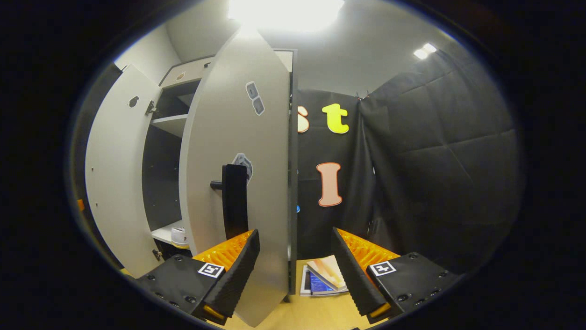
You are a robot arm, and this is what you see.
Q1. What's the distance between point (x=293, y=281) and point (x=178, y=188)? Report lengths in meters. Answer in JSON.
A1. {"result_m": 0.625}

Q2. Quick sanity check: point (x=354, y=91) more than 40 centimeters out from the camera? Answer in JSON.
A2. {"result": true}

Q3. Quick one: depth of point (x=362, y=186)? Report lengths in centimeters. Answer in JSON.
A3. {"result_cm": 94.5}

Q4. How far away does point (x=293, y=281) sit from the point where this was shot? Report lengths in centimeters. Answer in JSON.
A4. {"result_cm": 30.9}

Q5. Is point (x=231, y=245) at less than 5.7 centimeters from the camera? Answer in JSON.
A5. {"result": false}

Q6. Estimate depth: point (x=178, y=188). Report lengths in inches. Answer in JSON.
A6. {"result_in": 20.6}

